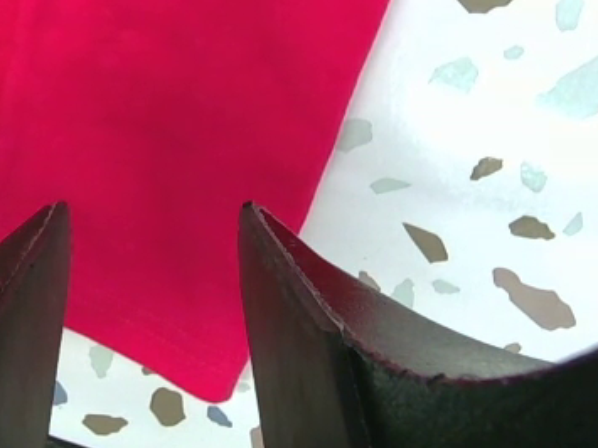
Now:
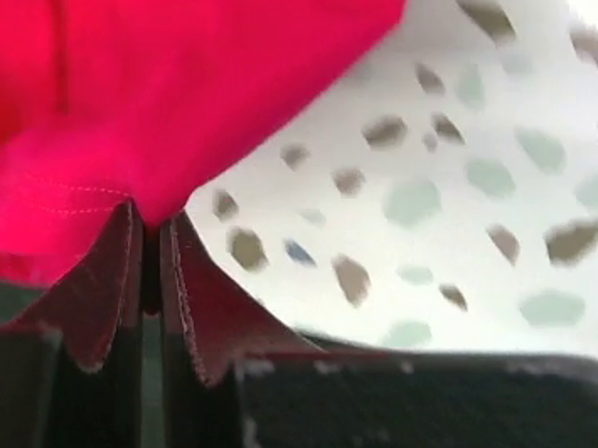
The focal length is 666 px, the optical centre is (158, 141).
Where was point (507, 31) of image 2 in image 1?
[442, 259]
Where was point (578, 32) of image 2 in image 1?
[499, 272]
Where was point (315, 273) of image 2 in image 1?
[231, 436]
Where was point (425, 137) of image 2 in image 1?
hidden
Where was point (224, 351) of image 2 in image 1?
on the gripper
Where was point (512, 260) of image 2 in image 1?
hidden
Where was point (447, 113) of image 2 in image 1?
hidden
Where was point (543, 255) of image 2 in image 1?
hidden
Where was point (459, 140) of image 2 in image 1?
hidden
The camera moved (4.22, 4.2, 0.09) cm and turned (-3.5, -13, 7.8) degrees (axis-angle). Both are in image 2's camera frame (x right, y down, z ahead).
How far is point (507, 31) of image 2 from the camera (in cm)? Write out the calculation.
In image 1: (442, 259)
Lens distortion: small
Corrected for the turn = (442, 259) rotated by (3.5, 13, -7.8) degrees = (653, 175)
Disparity in x = 653 − 507 = 146 px
Pixels from centre = 653 − 158 = 495 px
Depth = (focal length × move right − pixels from centre × move ahead) / disparity = (666 × 4.22 − 495 × 0.09) / 146 = (2810.52 − 44.55) / 146 = 2765.97 / 146 = 18.9 cm
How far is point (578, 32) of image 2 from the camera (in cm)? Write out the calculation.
In image 1: (499, 272)
Lens distortion: too large to triangulate
Estimated depth ≈ 18.4 cm
